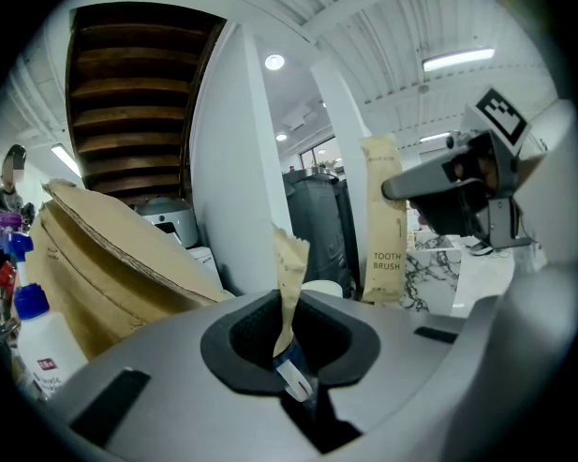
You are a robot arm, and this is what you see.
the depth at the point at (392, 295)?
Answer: 5.4 inches
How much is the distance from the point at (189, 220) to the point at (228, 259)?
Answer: 17.5 inches
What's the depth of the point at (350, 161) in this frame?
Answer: 40.8 inches
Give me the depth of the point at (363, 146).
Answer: 6.0 inches
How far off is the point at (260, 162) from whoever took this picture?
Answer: 20.3 inches
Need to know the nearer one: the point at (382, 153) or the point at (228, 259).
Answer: The point at (382, 153)
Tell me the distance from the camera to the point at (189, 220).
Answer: 39.0 inches
